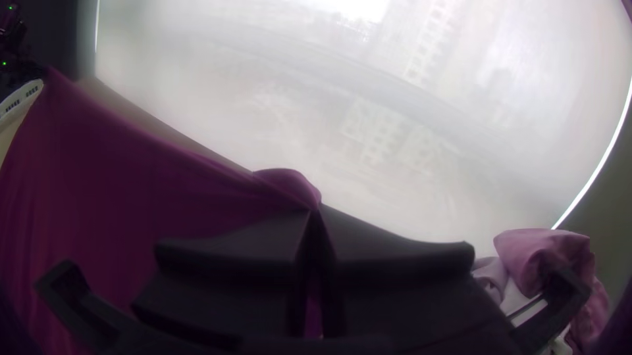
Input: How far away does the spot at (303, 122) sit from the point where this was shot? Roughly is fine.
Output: About 17 inches.
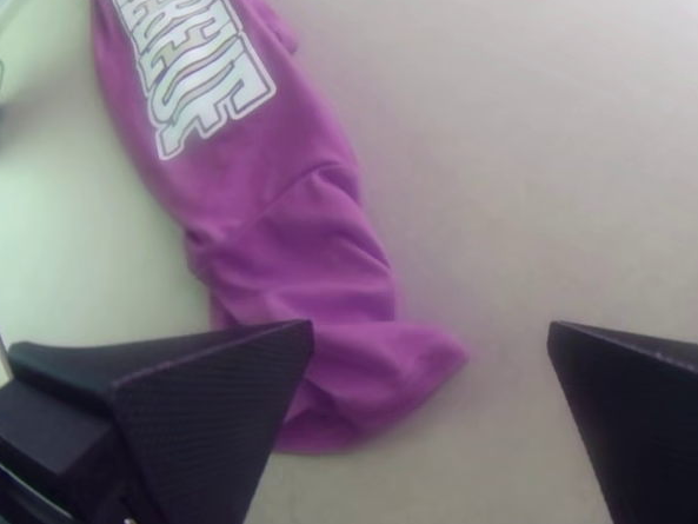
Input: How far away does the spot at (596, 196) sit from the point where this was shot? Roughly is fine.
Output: About 8 inches.
